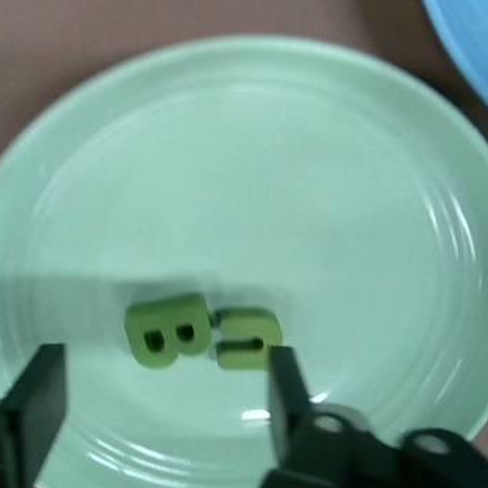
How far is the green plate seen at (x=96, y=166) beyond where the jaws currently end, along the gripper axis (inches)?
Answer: 1.1 inches
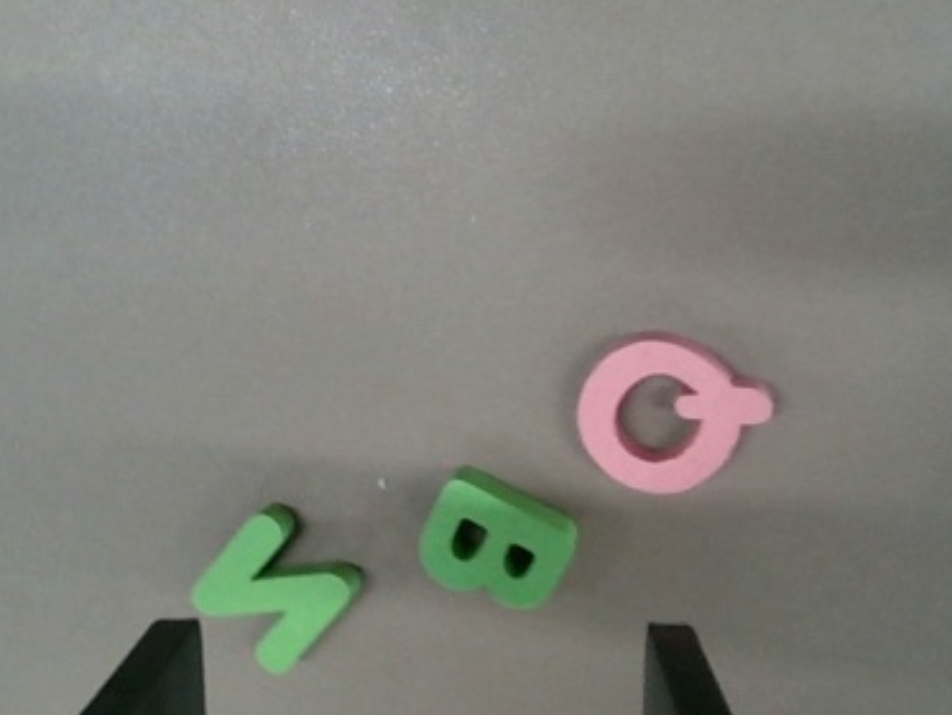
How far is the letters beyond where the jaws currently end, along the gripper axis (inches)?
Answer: 2.1 inches
